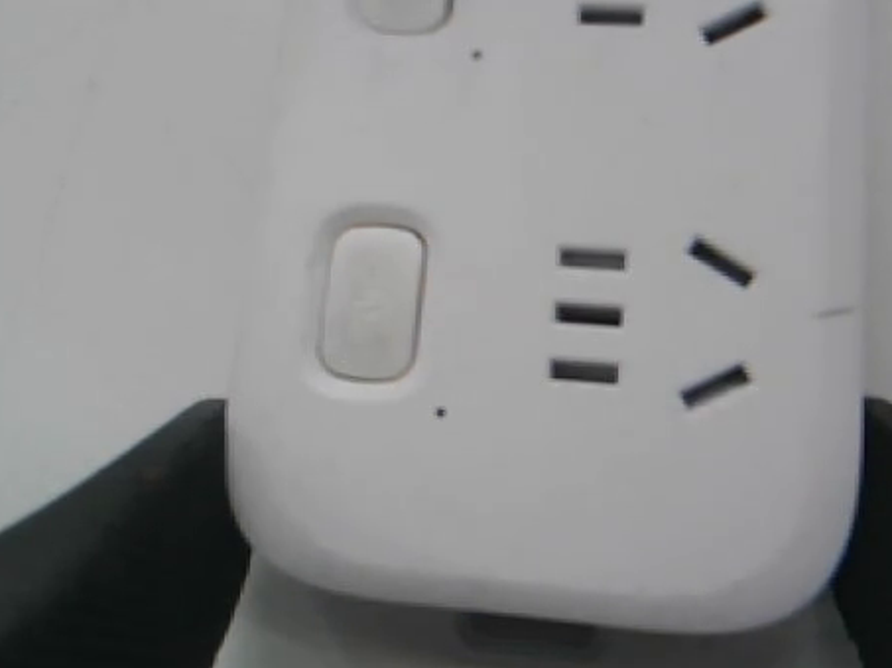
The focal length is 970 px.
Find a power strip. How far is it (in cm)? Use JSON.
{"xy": [540, 475], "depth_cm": 10.2}
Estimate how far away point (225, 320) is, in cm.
14.2
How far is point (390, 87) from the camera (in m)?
0.115
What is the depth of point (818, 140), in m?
0.109
